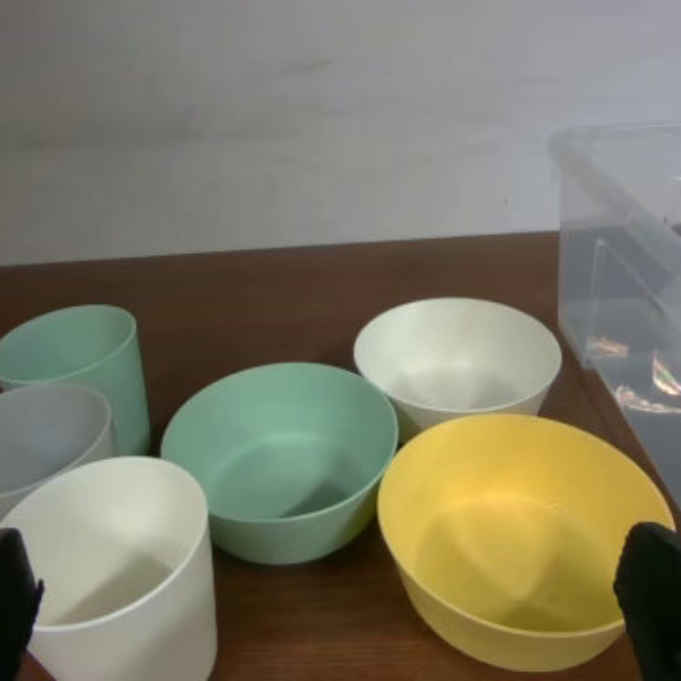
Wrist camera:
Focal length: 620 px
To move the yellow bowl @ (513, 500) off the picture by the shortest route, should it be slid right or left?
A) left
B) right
B) right
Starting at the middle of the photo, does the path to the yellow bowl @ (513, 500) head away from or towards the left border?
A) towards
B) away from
B) away from
